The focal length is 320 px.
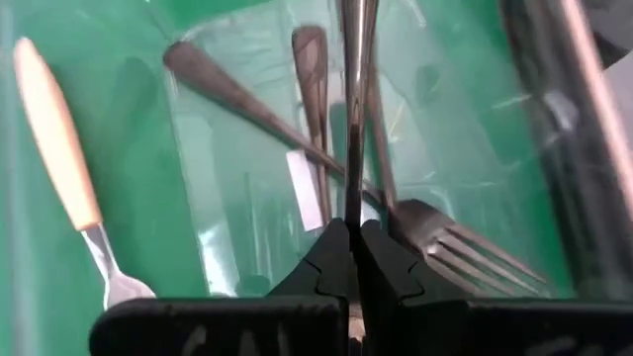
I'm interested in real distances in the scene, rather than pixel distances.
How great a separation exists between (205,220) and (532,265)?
15.7 cm

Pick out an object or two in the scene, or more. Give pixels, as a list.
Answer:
- dark fork [353,118]

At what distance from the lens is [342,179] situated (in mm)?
158

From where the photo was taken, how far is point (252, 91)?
0.173 metres

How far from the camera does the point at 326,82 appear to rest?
171 millimetres

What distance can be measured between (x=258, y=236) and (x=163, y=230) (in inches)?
1.87

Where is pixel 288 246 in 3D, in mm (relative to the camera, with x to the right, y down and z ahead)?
(-16, 33, 155)

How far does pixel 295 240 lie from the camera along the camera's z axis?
15.5cm

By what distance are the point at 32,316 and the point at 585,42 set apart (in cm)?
29.5

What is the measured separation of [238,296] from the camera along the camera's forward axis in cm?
14.9

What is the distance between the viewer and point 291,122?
0.168 m

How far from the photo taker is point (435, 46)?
0.178m

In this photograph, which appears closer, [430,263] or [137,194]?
[430,263]

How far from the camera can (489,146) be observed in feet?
0.537

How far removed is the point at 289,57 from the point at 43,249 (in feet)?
0.520

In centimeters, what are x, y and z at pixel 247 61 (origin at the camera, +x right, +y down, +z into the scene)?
(-4.1, -6.6, 17.8)

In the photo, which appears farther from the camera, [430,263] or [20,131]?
[20,131]
